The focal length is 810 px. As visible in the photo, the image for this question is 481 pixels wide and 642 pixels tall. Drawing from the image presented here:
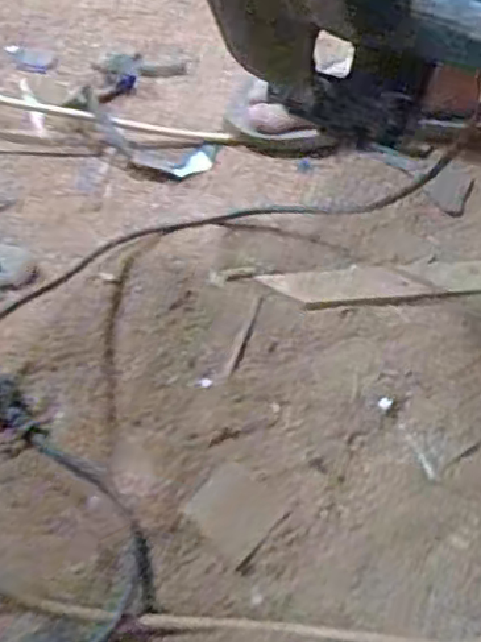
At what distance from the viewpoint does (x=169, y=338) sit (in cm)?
71.6

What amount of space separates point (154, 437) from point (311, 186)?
0.936 ft

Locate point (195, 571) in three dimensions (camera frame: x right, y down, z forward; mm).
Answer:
(-30, 175, 632)

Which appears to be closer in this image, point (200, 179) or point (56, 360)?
point (56, 360)

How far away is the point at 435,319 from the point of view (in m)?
0.728

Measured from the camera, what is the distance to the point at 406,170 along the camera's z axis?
79.8 centimetres

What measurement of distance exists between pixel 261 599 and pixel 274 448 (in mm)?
108

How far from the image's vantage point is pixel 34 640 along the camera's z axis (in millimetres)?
614

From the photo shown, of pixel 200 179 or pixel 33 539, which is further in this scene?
pixel 200 179

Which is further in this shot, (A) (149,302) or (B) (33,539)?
(A) (149,302)

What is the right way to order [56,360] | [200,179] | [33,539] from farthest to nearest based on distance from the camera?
[200,179], [56,360], [33,539]

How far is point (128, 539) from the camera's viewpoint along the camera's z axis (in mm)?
636

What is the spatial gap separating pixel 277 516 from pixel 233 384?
0.110 meters

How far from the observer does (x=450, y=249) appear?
0.767m

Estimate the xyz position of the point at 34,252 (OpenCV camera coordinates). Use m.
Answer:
(-0.186, -0.065, 0.751)

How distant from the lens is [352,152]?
0.797m

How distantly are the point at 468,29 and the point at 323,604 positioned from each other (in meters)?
0.417

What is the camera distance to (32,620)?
2.032 feet

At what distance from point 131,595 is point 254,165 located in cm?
39.8

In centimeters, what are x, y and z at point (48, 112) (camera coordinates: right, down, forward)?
(-19.8, -21.6, 82.5)

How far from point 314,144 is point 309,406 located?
0.274 m

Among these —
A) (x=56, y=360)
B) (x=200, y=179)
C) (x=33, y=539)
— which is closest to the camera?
(x=33, y=539)

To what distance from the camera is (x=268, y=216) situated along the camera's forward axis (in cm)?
77.3
